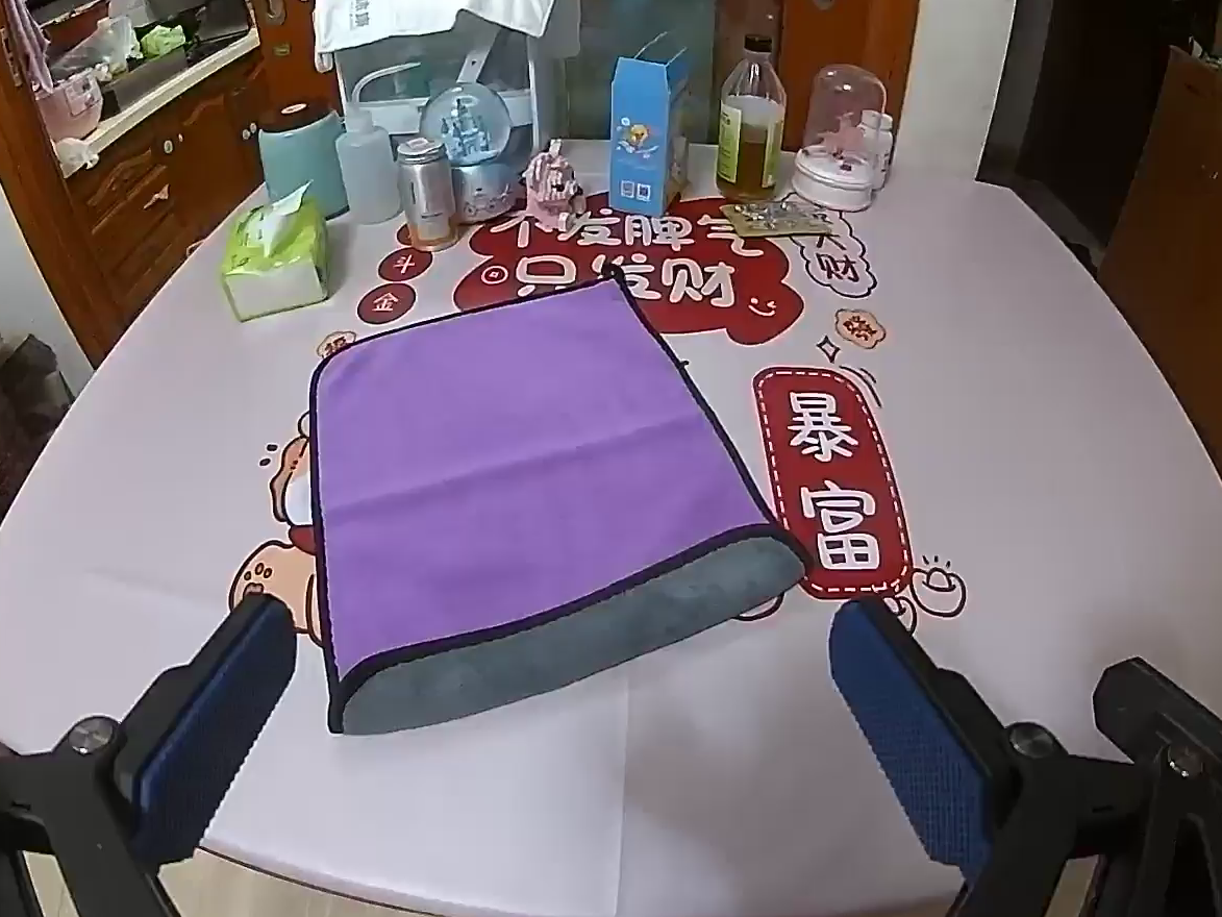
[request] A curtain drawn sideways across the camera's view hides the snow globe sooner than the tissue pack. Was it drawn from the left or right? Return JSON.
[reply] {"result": "right"}
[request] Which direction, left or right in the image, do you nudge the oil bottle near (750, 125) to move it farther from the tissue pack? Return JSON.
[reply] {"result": "right"}
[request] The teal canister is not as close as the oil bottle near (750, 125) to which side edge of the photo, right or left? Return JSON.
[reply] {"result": "right"}
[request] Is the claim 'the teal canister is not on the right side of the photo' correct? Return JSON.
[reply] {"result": "yes"}
